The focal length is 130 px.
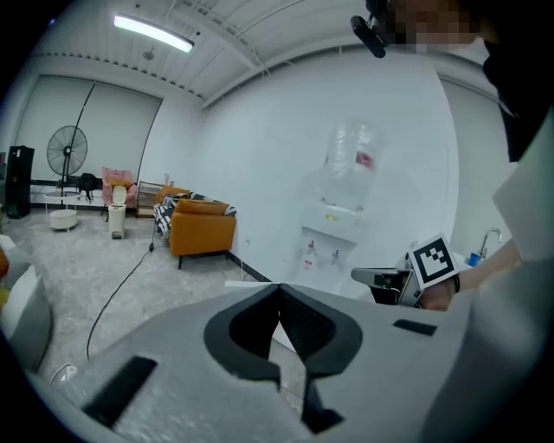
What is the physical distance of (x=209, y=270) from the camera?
1.23 m

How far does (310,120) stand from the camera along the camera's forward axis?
3.245 feet

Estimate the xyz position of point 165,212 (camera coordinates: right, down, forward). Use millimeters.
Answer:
(-1516, -114, 1454)

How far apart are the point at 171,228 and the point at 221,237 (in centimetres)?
52.9

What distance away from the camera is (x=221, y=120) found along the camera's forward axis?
190.3 centimetres

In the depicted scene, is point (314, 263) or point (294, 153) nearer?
point (314, 263)

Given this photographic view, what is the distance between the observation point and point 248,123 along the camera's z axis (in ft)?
4.80

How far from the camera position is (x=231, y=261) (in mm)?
1532

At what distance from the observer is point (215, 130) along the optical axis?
1.97 meters

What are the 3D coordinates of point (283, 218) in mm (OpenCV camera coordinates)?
(50, -20, 1122)

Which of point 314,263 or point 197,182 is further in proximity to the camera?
point 197,182

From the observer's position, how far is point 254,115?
1.40 metres

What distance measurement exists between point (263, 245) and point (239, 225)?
411mm

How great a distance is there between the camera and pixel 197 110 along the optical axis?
7.471 ft

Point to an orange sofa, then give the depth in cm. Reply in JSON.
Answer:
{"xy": [202, 229], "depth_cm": 117.5}

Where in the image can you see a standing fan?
(68, 152)

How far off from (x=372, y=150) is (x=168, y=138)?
3509mm

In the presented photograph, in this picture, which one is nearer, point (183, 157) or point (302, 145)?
point (302, 145)

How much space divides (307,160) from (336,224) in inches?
28.23
